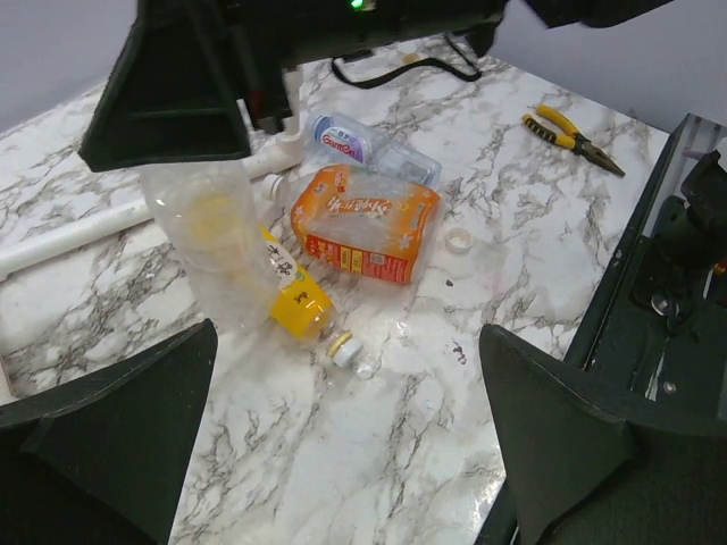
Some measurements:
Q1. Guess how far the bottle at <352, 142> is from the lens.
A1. The camera is 21.0 inches from the bottle at <352, 142>.

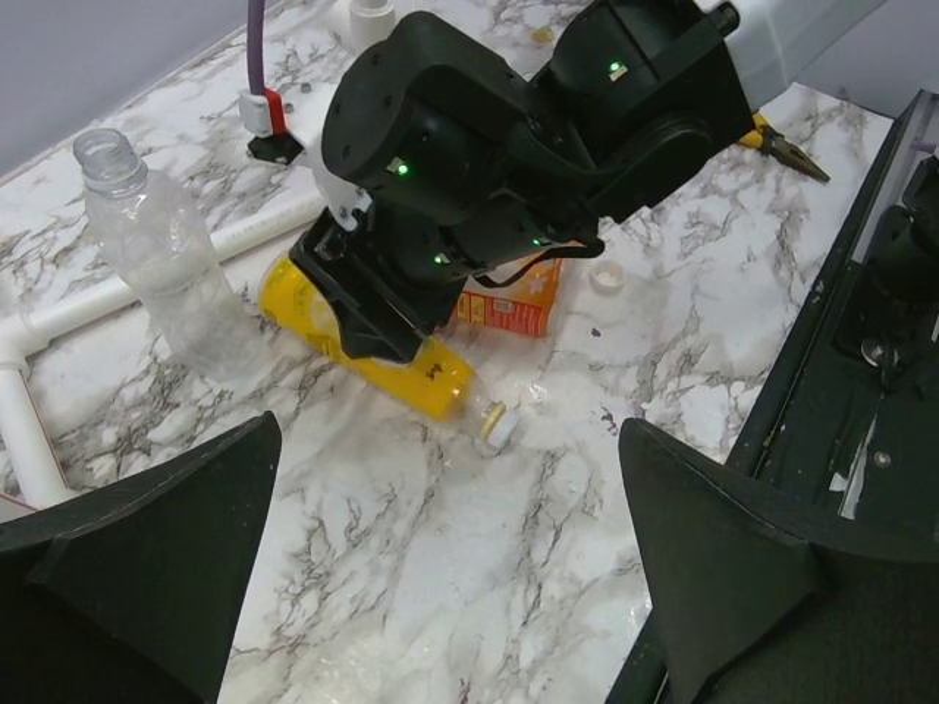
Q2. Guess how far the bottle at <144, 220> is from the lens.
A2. The camera is 12.8 inches from the bottle at <144, 220>.

